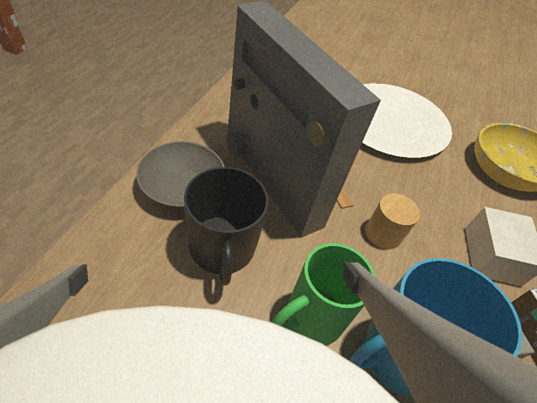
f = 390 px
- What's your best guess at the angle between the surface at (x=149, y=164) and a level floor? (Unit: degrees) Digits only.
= 51
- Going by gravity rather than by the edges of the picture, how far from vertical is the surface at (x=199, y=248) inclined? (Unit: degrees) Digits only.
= 2
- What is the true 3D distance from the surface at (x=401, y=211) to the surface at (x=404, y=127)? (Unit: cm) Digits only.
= 24
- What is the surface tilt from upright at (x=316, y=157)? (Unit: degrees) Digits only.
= 0
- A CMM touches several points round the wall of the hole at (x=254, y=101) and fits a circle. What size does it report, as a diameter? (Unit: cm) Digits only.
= 2
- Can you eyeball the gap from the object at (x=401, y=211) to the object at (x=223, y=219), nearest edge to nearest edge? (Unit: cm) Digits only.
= 15
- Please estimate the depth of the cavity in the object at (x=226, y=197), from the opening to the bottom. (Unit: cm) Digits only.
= 9
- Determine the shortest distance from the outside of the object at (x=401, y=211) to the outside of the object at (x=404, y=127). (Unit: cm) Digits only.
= 12
